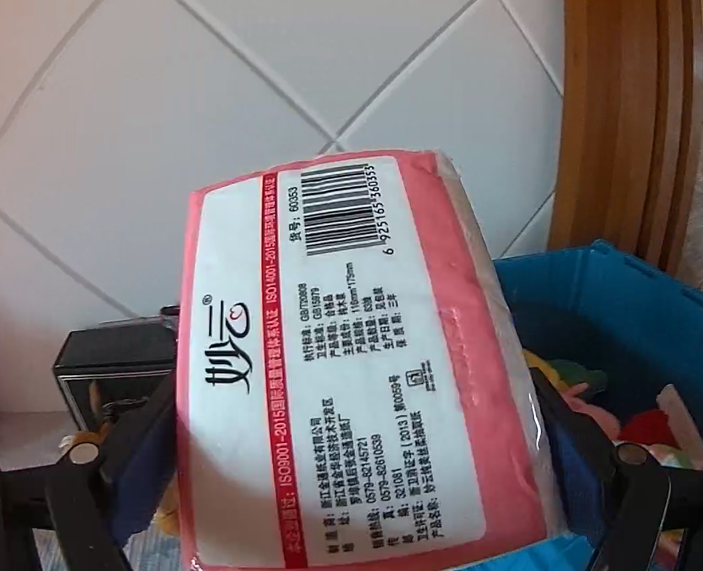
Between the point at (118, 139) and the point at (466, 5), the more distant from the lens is the point at (466, 5).
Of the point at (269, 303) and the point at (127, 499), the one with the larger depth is the point at (269, 303).
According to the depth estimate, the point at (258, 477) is 8 cm from the camera.
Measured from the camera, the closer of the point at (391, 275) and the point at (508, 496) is the point at (508, 496).
